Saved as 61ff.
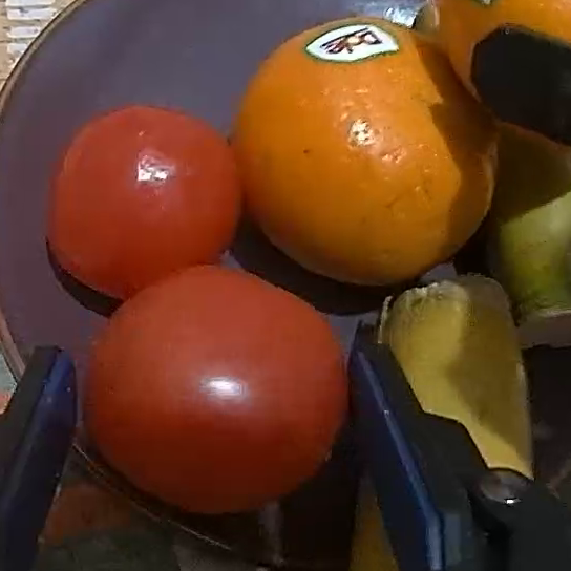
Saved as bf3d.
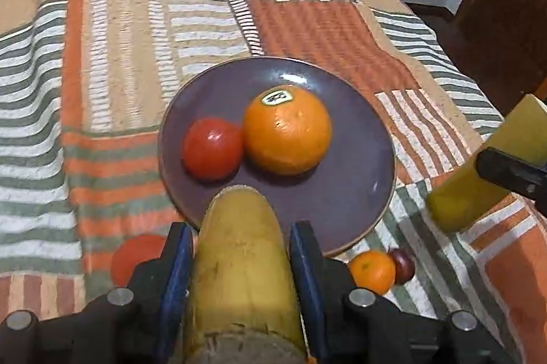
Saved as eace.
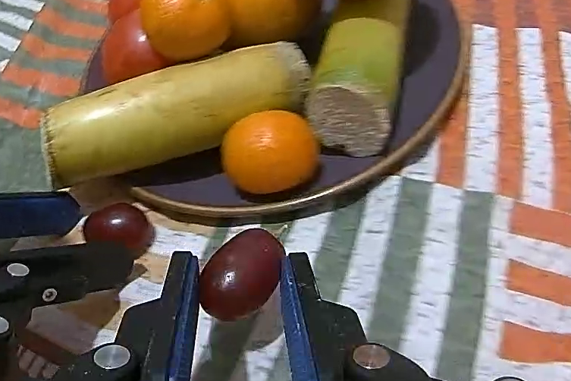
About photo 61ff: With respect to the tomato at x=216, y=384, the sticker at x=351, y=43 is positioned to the right in the frame.
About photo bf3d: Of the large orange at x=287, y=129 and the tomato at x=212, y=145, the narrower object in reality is the tomato.
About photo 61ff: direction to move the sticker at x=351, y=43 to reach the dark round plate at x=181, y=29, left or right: left
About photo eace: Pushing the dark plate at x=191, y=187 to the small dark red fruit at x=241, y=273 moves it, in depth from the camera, closer
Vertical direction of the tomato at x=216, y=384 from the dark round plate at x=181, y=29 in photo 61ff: down
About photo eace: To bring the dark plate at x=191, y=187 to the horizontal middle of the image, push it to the right.
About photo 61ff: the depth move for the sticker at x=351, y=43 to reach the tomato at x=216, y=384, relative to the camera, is closer
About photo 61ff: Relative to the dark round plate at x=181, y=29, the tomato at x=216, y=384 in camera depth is closer.
